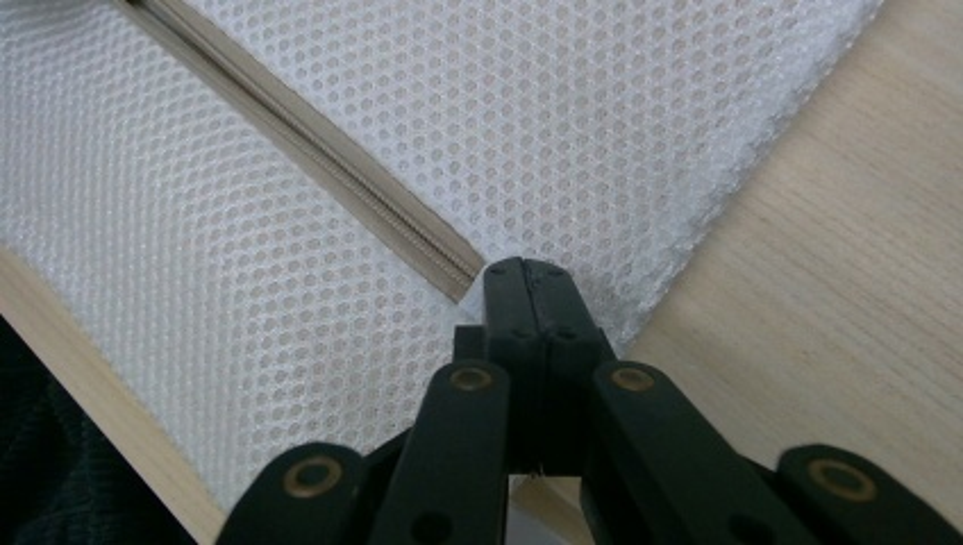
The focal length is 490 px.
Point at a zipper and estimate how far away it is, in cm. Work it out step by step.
Pixel: (319, 146)
Endpoints: (286, 151), (319, 113)
Span in pixels = √((319 - 286)² + (151 - 113)²) = 50 px
Real span ≈ 1.3 cm
Distance = focal length · real span / span in pixels = 490 · 1.3 / 50 = 12.7 cm
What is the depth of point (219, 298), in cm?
13.0
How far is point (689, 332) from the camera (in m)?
0.11
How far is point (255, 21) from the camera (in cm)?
13.2
